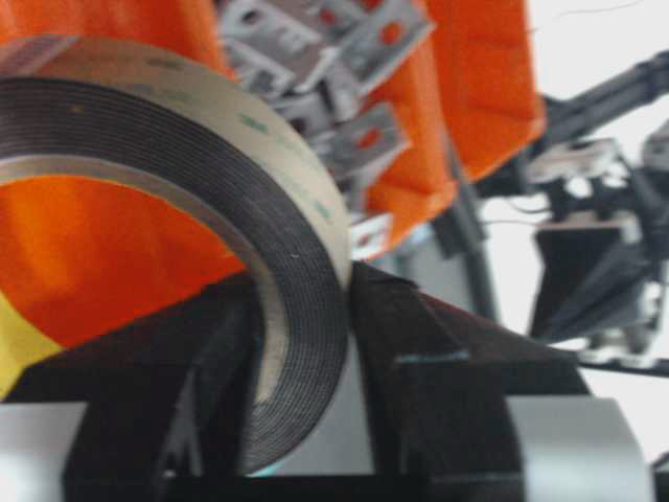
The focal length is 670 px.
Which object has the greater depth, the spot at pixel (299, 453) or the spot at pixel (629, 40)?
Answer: The spot at pixel (629, 40).
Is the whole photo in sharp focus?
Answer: No, much of the photo is blurry, especially the background.
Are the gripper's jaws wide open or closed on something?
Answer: Closed on something
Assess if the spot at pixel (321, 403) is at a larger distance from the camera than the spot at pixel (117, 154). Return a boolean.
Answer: True
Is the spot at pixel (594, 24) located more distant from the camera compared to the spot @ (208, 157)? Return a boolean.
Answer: True
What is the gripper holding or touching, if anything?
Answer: The gripper is holding a roll of tape by its rim.
